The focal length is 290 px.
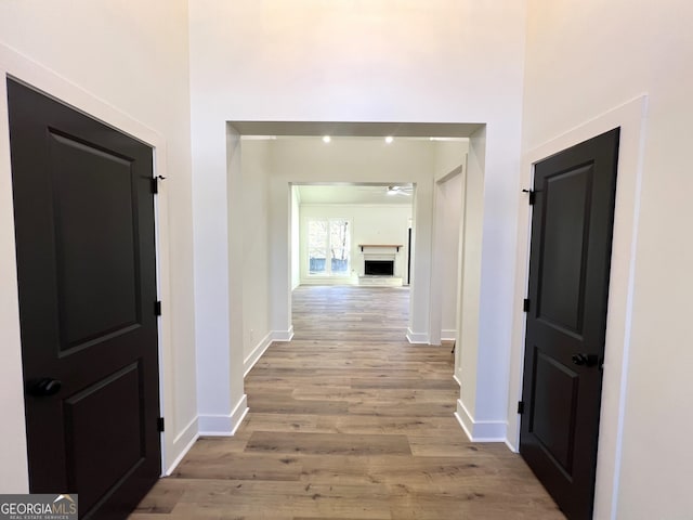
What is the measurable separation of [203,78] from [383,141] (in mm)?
2596

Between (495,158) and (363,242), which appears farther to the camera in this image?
(363,242)

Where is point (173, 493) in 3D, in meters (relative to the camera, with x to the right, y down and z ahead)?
(-1.02, 1.38, 1.73)

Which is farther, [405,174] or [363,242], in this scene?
[363,242]

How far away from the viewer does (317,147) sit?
167 inches

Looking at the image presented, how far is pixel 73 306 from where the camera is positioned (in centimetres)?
124

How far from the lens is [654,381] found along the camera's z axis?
1146mm

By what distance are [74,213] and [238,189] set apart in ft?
4.07

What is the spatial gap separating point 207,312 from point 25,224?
4.18 ft

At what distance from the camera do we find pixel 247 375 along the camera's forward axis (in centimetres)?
330

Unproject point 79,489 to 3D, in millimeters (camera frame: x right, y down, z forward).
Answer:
(-1167, 1001, 1281)

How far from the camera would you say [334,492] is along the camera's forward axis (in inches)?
68.8

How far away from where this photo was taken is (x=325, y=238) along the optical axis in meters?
10.3

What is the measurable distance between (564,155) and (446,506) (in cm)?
210

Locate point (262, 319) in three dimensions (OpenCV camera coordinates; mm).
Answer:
(-1134, 798, 3961)

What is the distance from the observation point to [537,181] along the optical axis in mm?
1931

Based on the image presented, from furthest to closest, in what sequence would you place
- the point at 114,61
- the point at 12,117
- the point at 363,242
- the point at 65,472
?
the point at 363,242
the point at 114,61
the point at 65,472
the point at 12,117

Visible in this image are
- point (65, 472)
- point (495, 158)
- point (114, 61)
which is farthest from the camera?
point (495, 158)

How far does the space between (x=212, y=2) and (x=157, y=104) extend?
923mm

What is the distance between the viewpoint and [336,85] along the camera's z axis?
2078mm

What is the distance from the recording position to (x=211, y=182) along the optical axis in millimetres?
2146

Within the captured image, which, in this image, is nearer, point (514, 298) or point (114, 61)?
point (114, 61)

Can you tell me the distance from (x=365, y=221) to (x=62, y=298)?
9.39 metres
